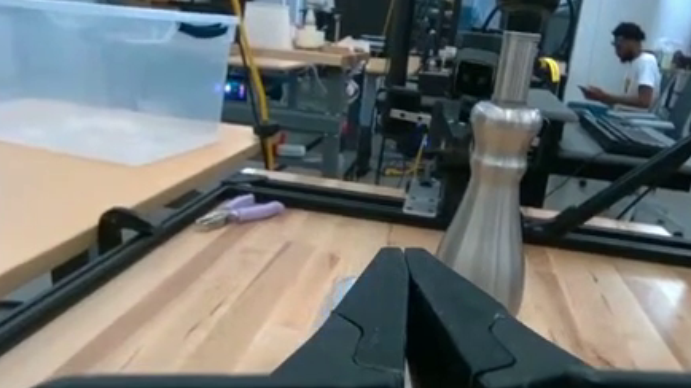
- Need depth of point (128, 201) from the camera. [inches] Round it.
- 26 in
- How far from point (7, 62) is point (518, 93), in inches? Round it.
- 33 in
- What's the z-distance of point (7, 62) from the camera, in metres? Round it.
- 0.81 m
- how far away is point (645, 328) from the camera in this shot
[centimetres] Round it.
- 51 cm
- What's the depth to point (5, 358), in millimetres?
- 407 mm
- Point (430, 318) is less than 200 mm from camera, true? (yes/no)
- yes
